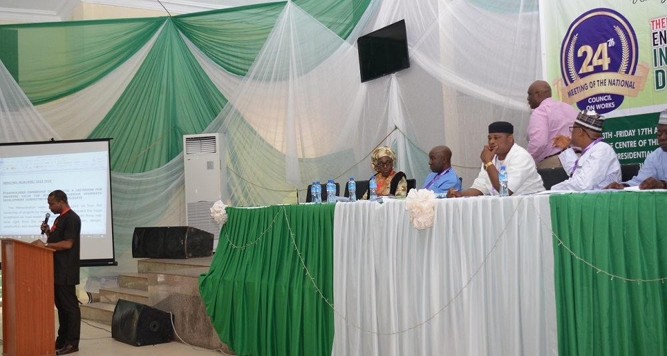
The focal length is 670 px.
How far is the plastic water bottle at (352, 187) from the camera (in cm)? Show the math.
Edges: (351, 177), (352, 201)
Physical size ≈ 17.1 cm
Size in the image = √((352 − 351)² + (201 − 177)²) = 24 px
Distance = focal length × physical size / size in the image = 670 × 17.1 / 24 = 477.4 cm
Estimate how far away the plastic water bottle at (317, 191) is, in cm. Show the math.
Edges: (315, 181), (319, 203)
Physical size ≈ 16.5 cm
Size in the image = √((319 − 315)² + (203 − 181)²) = 22 px
Distance = focal length × physical size / size in the image = 670 × 16.5 / 22 = 502.5 cm
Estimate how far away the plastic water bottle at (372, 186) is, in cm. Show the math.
Edges: (373, 175), (373, 198)
Physical size ≈ 16.4 cm
Size in the image = 198 − 175 = 23 px
Distance = focal length × physical size / size in the image = 670 × 16.4 / 23 = 477.7 cm
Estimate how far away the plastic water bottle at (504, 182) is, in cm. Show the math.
Edges: (503, 165), (503, 196)
Physical size ≈ 16.6 cm
Size in the image = 196 − 165 = 31 px
Distance = focal length × physical size / size in the image = 670 × 16.6 / 31 = 358.8 cm
